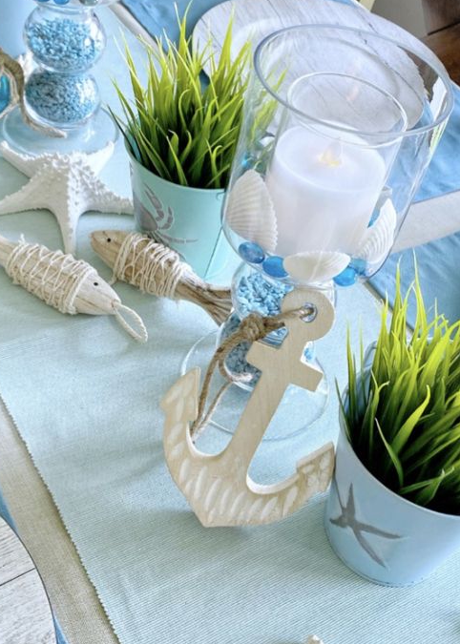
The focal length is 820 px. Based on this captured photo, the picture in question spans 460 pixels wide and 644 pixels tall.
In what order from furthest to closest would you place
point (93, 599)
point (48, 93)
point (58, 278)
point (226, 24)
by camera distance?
1. point (226, 24)
2. point (48, 93)
3. point (58, 278)
4. point (93, 599)

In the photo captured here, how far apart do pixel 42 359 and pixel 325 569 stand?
263mm

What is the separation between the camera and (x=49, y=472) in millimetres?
567

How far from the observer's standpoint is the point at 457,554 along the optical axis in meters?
0.58

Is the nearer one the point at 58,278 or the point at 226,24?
the point at 58,278

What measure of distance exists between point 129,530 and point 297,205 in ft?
0.78

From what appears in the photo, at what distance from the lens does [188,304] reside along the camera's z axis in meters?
0.71

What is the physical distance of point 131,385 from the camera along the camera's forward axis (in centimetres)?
64

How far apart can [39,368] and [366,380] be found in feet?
0.83

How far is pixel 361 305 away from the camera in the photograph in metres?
0.75

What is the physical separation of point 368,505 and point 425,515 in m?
0.04

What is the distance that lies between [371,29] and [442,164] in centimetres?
23

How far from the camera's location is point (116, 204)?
0.76 meters

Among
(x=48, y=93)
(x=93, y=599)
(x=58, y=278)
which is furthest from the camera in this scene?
(x=48, y=93)

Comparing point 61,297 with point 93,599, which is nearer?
point 93,599

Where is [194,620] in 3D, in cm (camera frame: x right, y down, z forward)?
(-2, 18, 51)

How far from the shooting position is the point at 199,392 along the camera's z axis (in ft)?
2.02

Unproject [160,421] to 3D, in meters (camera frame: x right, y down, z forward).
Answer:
(-0.05, 0.07, 0.62)

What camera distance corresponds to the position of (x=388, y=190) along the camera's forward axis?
53 centimetres

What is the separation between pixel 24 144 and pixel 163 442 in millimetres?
396

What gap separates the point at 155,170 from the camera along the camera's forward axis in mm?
672

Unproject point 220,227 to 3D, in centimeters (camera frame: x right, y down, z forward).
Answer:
(-1, -8, 68)

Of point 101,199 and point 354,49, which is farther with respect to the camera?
point 101,199
